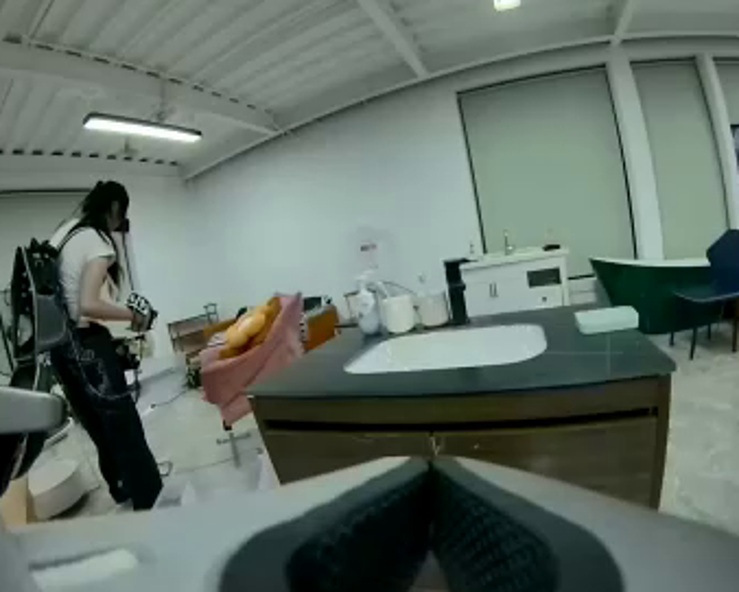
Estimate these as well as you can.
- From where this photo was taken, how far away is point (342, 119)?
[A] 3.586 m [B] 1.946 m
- [A]
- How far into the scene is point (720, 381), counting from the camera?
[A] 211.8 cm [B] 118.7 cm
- [B]
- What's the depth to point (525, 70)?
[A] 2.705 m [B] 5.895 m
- [A]
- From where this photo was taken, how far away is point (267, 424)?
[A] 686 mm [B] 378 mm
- [A]
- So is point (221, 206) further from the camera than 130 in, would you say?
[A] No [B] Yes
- [B]
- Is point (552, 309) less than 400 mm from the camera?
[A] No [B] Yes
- [A]
